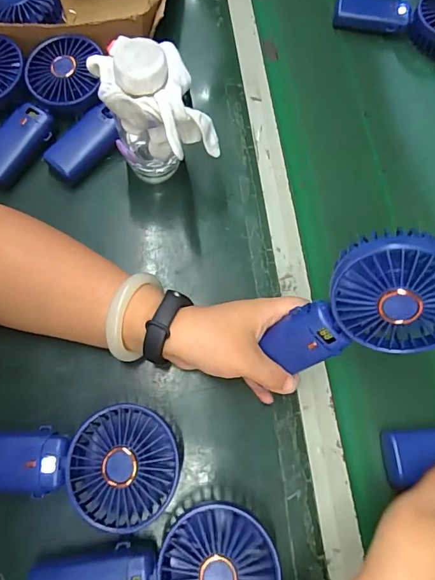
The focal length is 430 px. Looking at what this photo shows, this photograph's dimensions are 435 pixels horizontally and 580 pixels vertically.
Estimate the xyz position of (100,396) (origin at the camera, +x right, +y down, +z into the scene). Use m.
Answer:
(-0.107, 0.094, 0.403)

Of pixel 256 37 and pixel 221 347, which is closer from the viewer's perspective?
pixel 221 347

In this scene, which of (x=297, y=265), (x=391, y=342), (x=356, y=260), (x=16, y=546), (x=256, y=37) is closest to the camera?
(x=356, y=260)

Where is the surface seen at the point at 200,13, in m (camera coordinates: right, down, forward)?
(-0.021, -0.355, 0.508)

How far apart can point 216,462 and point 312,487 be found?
0.083m

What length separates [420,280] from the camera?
28.8cm

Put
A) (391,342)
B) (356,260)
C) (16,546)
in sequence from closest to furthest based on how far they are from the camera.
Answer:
(356,260) < (391,342) < (16,546)

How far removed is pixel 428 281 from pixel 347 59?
381 millimetres

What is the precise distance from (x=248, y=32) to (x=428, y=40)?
222 mm

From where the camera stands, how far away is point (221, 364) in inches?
13.44

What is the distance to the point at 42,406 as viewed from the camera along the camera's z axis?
0.393 metres

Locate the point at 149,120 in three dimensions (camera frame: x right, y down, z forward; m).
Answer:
(-0.055, -0.140, 0.335)

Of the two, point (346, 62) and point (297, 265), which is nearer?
point (297, 265)

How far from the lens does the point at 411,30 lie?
20.44 inches

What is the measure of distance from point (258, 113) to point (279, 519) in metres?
0.405

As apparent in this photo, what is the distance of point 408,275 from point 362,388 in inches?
6.91

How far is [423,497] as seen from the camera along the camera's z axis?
343 millimetres

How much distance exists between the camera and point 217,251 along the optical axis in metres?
0.440

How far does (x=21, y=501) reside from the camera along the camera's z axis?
0.365 metres

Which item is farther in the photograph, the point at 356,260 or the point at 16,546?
the point at 16,546

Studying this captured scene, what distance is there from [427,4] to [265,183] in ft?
1.054

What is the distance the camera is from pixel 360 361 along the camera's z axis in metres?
0.434

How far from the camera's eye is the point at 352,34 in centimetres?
53.1
